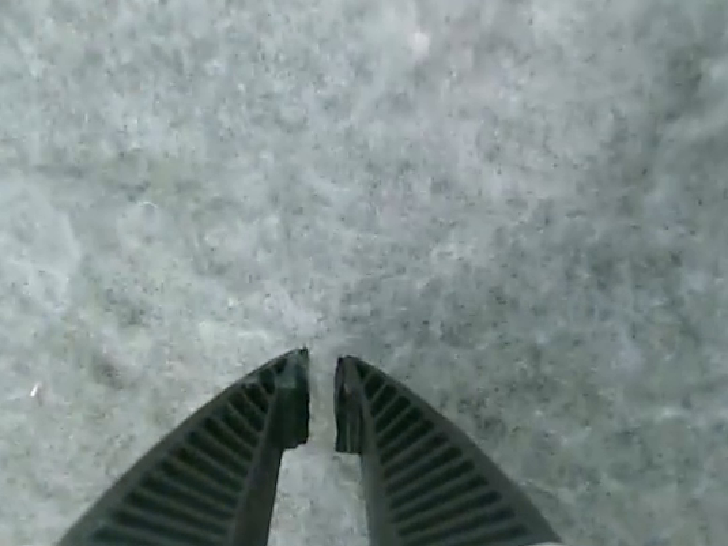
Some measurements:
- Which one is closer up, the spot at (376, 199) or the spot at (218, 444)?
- The spot at (218, 444).
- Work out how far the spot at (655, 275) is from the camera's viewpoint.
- 14 cm.
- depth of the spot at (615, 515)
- 13 cm.
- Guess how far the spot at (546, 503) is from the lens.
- 14 cm.
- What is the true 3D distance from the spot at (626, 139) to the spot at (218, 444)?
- 11 cm.
